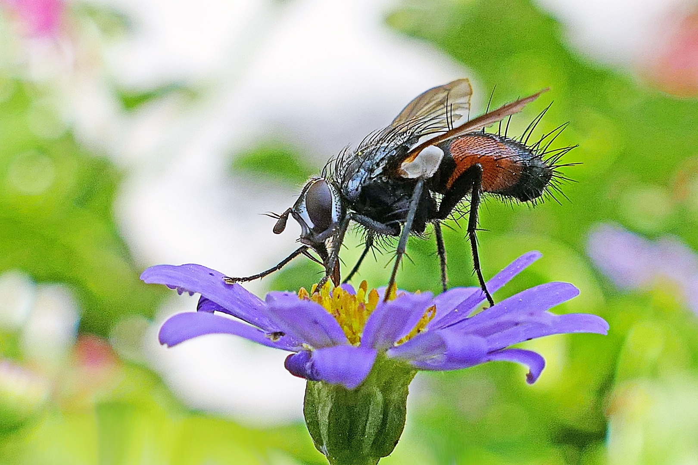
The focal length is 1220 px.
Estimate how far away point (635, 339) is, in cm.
7.1
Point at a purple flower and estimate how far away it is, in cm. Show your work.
Position in the image: (374, 321)
Edges: (172, 318), (604, 332)
Span in the image = √((604 − 172)² + (332 − 318)²) = 432 px
Actual span ≈ 1.6 cm
Distance from the camera = focal length × actual span / span in the image = 1220 × 1.6 / 432 = 4.5 cm
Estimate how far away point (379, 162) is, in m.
0.054
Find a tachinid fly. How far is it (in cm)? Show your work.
Position in the image: (419, 179)
Edges: (226, 280), (564, 126)
Span in the image = √((564 − 226)² + (280 − 126)²) = 371 px
Actual span ≈ 1.6 cm
Distance from the camera = focal length × actual span / span in the image = 1220 × 1.6 / 371 = 5.3 cm
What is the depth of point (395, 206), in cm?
5.4
